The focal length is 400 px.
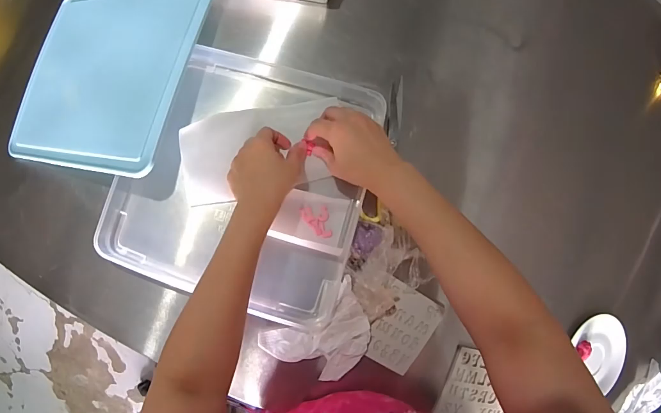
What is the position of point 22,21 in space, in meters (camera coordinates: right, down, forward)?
(-0.693, -0.408, 0.612)

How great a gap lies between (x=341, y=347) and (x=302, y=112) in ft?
0.992

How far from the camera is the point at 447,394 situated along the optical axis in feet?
1.534

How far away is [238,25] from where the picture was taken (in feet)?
5.241

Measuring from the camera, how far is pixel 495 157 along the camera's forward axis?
1.683 metres

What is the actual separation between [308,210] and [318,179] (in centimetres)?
4.1

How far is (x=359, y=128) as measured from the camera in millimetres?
420

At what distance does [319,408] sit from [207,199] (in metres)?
0.288

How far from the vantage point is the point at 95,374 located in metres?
1.166

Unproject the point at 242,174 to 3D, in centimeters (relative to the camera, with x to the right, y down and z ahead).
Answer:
(-9.7, -3.6, 42.9)

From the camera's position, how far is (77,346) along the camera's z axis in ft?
3.808

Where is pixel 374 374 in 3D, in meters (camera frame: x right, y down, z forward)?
(0.060, 0.218, 0.475)

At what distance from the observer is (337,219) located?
491mm

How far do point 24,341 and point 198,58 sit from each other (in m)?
1.433

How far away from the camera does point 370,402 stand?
1.342 ft

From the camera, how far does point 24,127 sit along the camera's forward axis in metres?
0.449
